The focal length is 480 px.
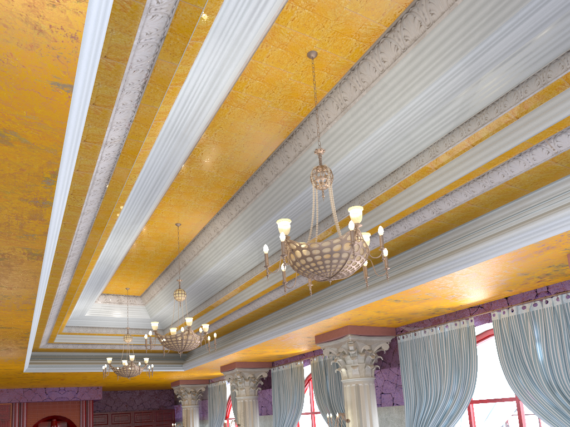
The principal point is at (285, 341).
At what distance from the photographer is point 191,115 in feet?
13.8

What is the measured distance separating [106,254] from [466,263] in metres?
5.27

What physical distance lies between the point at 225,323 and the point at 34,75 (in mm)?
8167

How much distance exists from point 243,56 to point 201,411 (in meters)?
14.8

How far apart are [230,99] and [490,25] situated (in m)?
2.42

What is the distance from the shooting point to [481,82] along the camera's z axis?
3926 mm

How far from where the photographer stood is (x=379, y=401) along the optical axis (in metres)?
8.94

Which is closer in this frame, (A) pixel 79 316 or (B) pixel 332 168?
(B) pixel 332 168

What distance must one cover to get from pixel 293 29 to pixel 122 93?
5.93 ft

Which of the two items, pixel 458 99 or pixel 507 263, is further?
pixel 507 263

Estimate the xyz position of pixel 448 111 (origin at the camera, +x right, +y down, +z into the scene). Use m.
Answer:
(1.46, -2.05, 4.25)

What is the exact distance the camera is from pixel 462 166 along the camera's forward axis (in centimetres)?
443

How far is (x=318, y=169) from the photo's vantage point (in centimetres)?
409

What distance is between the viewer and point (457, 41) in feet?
12.1

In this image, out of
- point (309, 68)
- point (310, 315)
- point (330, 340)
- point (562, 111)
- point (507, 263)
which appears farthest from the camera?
point (330, 340)

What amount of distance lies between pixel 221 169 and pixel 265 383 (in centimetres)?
774

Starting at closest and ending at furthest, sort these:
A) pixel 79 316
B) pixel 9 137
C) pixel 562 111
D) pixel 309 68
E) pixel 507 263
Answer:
pixel 9 137
pixel 562 111
pixel 309 68
pixel 507 263
pixel 79 316

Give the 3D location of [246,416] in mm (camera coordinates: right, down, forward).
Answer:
(-989, 1938, 12365)

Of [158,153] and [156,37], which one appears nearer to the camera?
[156,37]

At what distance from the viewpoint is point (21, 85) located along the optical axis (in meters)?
2.03

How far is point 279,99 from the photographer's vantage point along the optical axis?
15.8 ft

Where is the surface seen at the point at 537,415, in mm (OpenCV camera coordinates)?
(3243, 953, 6125)

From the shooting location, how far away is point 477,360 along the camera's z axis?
7679 millimetres
